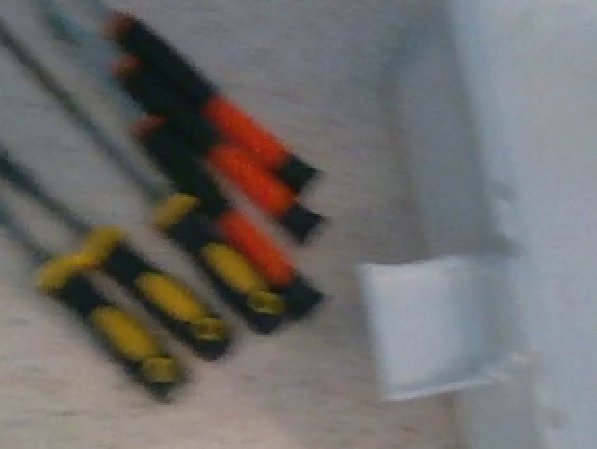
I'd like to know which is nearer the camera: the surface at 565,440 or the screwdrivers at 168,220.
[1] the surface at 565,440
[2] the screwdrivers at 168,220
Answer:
[1]
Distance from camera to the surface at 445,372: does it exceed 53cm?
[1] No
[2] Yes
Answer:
[1]
